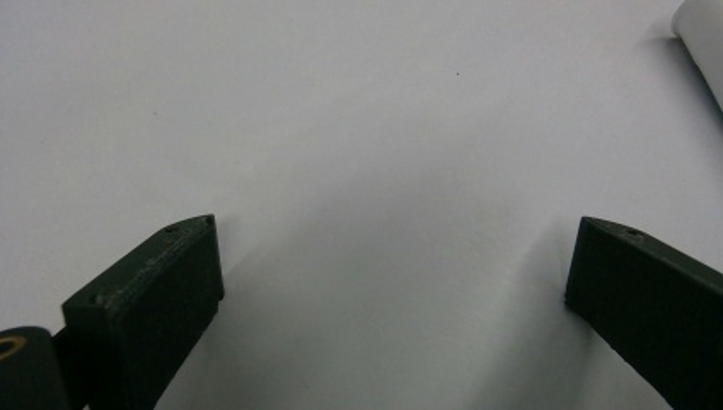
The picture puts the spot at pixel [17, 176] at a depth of 0.115 m.
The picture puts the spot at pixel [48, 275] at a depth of 0.101 m.
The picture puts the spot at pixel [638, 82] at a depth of 0.131 m.
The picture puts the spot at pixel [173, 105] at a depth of 0.128 m.
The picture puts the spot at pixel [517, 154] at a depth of 0.117 m.
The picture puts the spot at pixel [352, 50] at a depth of 0.139 m.
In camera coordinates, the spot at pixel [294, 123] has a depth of 0.123 m.
